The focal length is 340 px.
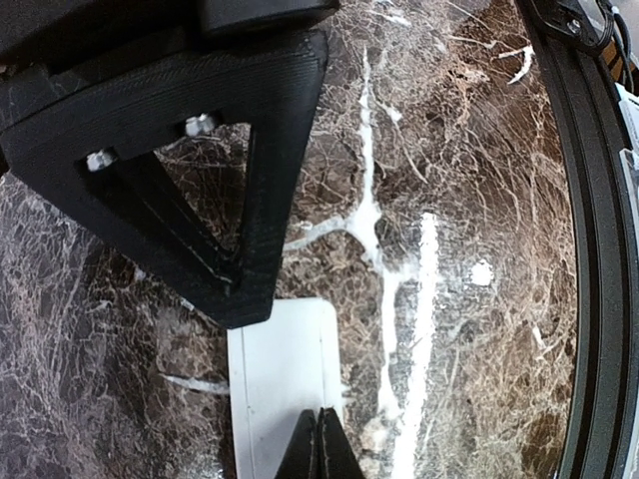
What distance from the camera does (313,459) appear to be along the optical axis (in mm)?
66

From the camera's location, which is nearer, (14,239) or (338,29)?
(14,239)

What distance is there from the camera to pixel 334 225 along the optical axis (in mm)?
136

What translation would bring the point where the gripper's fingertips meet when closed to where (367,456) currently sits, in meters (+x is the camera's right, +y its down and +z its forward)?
(0.019, 0.028, 0.019)

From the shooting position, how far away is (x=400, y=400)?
0.118 metres

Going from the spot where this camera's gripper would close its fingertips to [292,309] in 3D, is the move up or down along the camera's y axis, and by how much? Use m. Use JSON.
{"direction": "up", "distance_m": 0.033}

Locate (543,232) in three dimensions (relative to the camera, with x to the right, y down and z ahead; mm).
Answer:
(112, -4, 138)

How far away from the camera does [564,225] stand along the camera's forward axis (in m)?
0.140

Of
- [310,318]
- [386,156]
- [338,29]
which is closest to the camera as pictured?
[310,318]

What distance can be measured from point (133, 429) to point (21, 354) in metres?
0.069

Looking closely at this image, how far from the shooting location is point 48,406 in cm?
10.9

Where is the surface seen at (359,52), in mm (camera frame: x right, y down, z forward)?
(26, -100, 163)

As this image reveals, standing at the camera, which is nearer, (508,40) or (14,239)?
(14,239)

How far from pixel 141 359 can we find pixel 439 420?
12.0cm

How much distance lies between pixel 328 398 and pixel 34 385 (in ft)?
0.439

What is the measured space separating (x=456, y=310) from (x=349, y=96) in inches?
4.27

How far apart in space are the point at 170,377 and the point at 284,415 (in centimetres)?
5.0

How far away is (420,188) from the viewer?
0.142m

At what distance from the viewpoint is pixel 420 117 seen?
0.152 meters

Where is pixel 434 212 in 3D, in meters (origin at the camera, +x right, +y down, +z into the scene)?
(0.053, -0.012, 0.139)

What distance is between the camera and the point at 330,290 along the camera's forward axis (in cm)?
12.9

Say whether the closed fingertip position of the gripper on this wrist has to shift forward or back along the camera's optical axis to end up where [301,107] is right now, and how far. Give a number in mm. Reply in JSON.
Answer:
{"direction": "back", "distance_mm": 33}

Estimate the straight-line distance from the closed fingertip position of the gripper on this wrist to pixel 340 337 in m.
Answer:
0.037

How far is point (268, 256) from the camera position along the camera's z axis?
88mm

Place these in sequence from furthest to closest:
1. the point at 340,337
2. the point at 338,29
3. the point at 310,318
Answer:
the point at 338,29
the point at 340,337
the point at 310,318

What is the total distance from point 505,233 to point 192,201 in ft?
0.453
